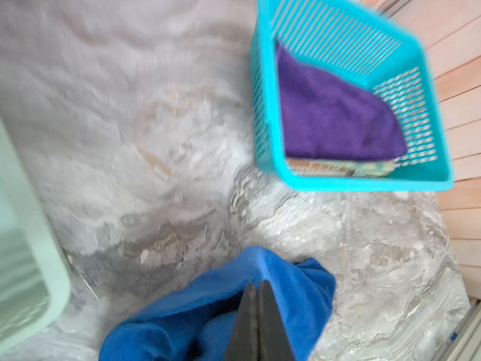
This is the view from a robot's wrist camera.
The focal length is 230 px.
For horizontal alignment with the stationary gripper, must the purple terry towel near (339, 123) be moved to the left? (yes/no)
yes

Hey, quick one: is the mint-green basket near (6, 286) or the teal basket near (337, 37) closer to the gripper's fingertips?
mint-green basket

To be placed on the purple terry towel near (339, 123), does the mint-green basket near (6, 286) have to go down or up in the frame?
up

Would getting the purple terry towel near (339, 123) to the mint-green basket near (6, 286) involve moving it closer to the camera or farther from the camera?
closer

